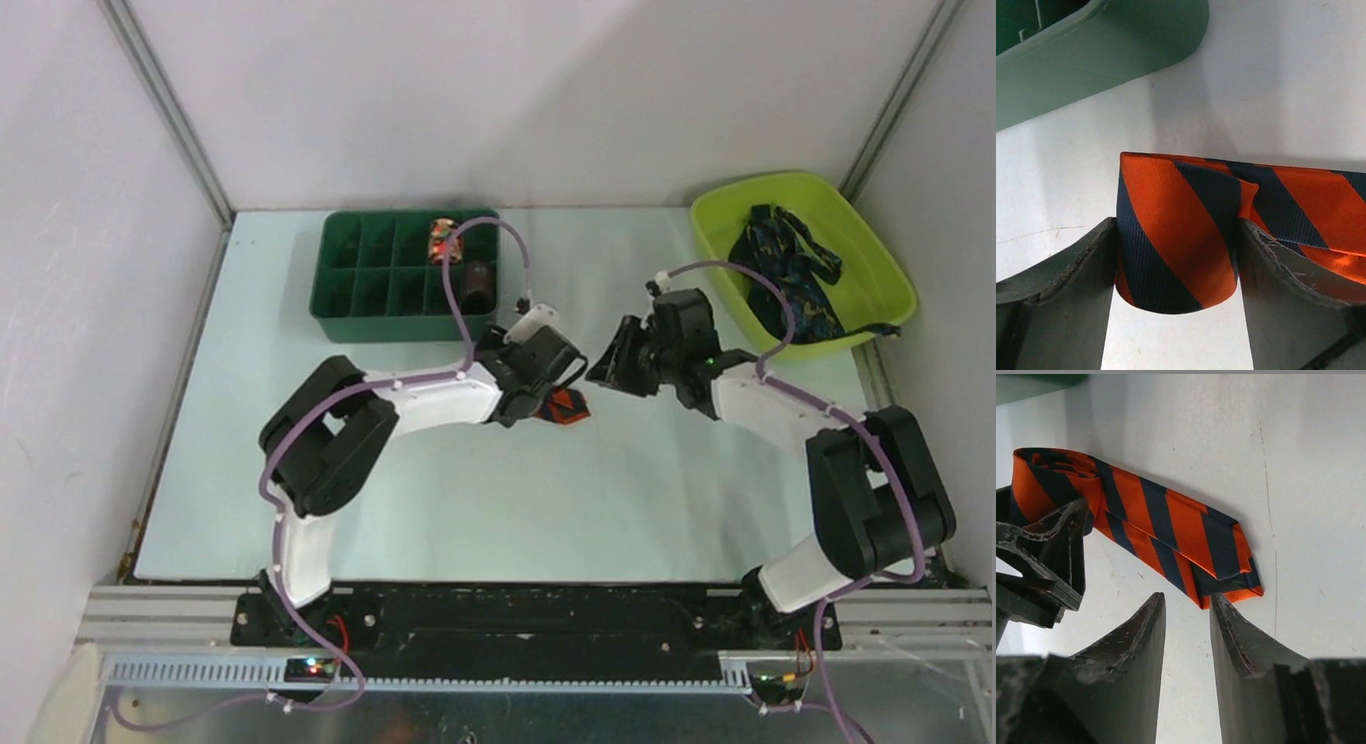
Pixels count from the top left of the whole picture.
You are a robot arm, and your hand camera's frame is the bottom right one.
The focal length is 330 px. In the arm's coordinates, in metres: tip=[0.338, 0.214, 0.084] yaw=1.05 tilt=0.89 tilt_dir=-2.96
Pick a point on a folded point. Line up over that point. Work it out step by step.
Folded point: at (1228, 578)
Spot straight below the gripper: (1263, 563)
Gap right in the picture: about -0.021 m
Gap up in the picture: about -0.012 m
Picture right, in the arm's axes = (cos(yaw), sin(yaw)) = (cos(1.05), sin(1.05)) = (0.498, 0.867)
Picture up, in the arm's axes = (-sin(yaw), cos(yaw)) = (-0.867, 0.498)
Move = gap right * picture right + gap up * picture up = -0.021 * (0.498, 0.867) + (-0.012) * (-0.867, 0.498) = (0.000, -0.024) m
Target = tip + move = (0.338, 0.214) + (0.000, -0.024) = (0.338, 0.190) m
Distance to move = sqrt(0.000^2 + (-0.024)^2) = 0.024 m
Lined up before moving (within 0.02 m)? 0.024 >= 0.02, so no
